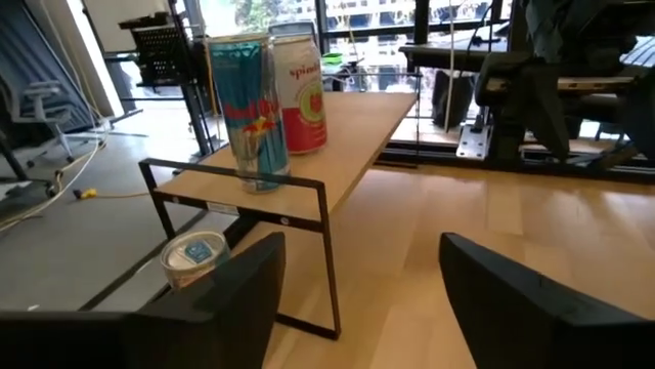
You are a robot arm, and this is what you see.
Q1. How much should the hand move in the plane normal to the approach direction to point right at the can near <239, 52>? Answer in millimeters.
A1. 79 mm to the left; 66 mm up.

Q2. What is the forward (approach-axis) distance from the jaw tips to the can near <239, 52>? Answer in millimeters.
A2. Approx. 174 mm.

